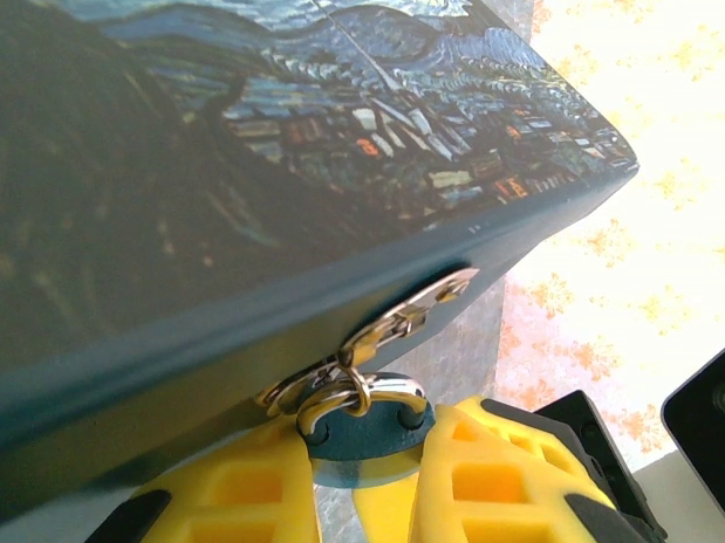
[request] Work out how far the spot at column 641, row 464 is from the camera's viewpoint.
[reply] Approx. 53.2 cm
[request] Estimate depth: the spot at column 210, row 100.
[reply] Approx. 6.1 cm
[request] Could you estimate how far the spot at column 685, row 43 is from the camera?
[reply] Approx. 50.4 cm
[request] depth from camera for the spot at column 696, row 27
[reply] Approx. 49.8 cm
